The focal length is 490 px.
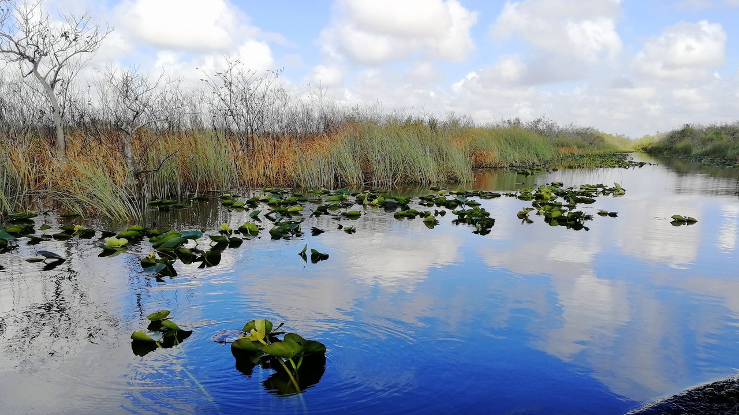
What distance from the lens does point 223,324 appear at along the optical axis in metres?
2.64

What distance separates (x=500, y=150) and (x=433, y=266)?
45.7 ft

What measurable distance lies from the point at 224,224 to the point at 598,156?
991 inches

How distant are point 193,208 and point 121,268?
10.8ft

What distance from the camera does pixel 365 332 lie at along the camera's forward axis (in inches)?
101

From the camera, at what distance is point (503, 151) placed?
1703 centimetres

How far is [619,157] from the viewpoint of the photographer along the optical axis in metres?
26.9

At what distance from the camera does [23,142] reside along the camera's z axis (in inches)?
276

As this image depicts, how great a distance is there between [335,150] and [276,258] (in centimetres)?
635

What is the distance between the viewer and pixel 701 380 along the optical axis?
84.4 inches

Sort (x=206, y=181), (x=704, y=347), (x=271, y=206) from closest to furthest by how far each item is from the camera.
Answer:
(x=704, y=347), (x=271, y=206), (x=206, y=181)

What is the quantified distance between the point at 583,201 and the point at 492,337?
6.30 metres

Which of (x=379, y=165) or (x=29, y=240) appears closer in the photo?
(x=29, y=240)

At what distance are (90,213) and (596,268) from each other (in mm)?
5705

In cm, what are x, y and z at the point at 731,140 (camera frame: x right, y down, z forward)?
(2102, -389, 2875)

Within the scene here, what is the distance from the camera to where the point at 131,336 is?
93.9 inches

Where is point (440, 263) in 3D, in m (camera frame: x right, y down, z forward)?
(0.58, 0.46, 4.02)

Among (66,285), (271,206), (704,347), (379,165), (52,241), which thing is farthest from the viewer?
(379,165)

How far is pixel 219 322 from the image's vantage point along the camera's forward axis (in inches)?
105

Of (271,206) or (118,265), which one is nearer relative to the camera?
(118,265)

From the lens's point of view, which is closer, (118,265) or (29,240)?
(118,265)

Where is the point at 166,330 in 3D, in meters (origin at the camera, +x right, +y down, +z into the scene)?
(-1.02, 0.62, 2.48)

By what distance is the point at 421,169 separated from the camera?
1164cm
